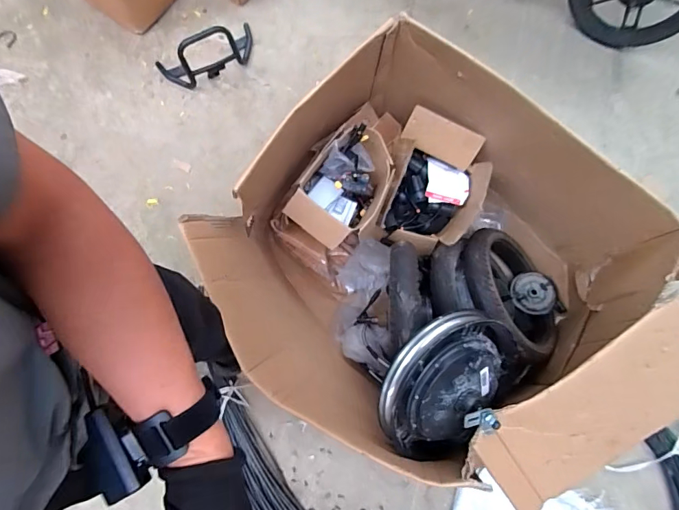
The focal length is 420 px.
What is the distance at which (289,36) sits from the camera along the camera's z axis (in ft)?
4.72

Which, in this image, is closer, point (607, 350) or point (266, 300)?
point (607, 350)

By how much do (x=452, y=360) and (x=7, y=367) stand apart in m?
0.67

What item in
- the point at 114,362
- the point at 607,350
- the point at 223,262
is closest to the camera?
the point at 114,362

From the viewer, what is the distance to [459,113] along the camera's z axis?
102.8 centimetres

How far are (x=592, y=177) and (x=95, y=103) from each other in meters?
1.47

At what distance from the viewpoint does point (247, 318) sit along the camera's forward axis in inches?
34.72

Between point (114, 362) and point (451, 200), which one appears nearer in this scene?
point (114, 362)

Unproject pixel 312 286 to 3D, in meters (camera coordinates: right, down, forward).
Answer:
(-0.082, 0.095, 1.258)

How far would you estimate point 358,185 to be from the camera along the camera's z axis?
1.06 meters

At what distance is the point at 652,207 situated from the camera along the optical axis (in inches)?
32.30

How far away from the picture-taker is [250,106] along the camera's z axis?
4.527 ft

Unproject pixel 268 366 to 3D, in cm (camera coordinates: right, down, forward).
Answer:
(-14.4, 22.5, 85.4)

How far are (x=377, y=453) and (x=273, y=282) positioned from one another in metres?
0.49

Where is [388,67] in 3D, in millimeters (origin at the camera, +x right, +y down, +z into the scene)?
(115, -442, 999)

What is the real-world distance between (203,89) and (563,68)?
3.966 ft

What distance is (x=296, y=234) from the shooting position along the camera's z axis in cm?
116.1

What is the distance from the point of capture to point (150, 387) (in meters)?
0.30

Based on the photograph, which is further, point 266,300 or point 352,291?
point 352,291

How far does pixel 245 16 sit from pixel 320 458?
143.9 cm

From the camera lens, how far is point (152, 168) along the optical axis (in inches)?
53.48

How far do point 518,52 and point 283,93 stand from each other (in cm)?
80.4

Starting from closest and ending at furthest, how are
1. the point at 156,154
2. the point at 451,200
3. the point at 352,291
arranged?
the point at 451,200
the point at 352,291
the point at 156,154
